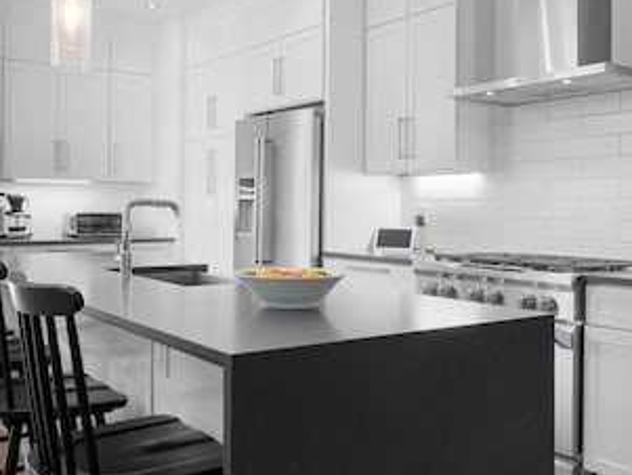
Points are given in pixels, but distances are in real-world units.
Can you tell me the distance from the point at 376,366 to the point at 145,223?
551 centimetres

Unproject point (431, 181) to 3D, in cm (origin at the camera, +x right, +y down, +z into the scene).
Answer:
(72, -35, 495)

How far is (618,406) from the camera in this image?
3157 mm

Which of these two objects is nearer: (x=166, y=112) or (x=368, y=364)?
(x=368, y=364)

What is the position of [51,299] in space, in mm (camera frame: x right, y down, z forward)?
(-565, 131, 1687)

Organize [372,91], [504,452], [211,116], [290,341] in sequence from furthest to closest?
[211,116], [372,91], [504,452], [290,341]

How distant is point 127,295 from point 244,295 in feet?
1.14

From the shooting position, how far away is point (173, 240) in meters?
6.77

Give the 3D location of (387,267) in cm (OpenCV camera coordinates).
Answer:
(38, 16, 428)

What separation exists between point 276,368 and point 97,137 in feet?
18.0

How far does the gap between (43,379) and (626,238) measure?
9.94 feet

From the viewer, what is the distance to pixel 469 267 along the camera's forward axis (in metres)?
3.69

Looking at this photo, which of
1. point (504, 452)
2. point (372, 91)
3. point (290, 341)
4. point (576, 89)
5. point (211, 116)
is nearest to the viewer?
point (290, 341)

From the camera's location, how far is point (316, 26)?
495 cm

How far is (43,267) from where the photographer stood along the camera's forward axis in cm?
324

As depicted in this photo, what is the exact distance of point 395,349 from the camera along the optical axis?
1704 millimetres

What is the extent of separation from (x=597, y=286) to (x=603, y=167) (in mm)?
1012

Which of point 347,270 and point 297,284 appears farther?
point 347,270

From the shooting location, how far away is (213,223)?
609 cm

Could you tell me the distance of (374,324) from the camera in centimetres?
183

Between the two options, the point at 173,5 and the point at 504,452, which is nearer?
the point at 504,452

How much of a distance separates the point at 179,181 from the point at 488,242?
304 centimetres

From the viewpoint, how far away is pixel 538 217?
433cm
